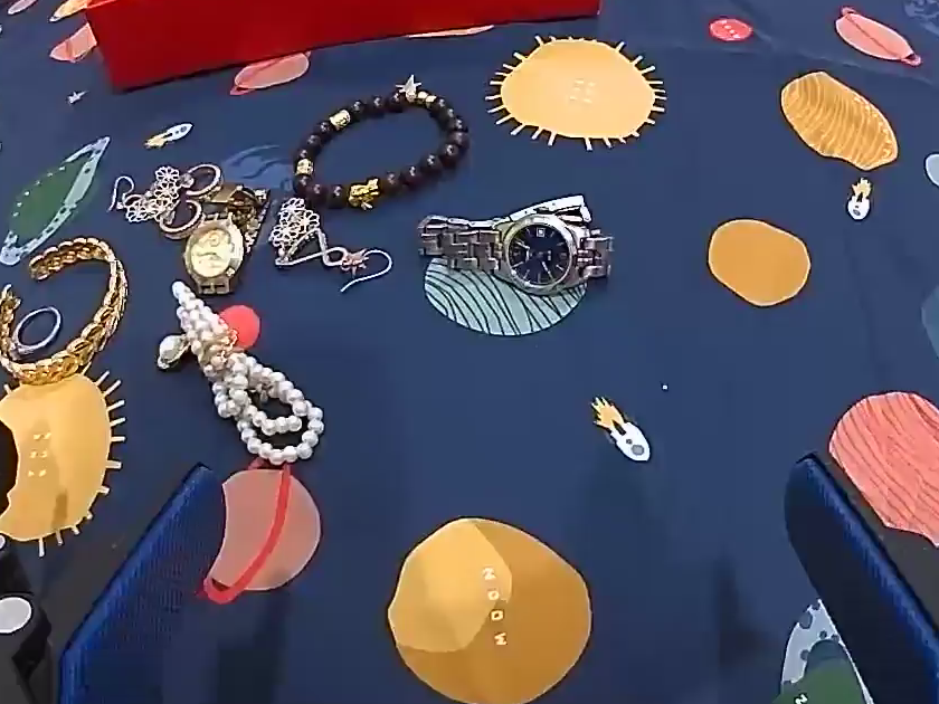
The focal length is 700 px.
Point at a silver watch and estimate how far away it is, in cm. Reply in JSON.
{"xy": [543, 251], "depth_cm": 20.5}
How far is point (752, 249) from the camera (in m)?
0.21
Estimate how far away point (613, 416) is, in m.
0.18
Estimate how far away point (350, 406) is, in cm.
18.5
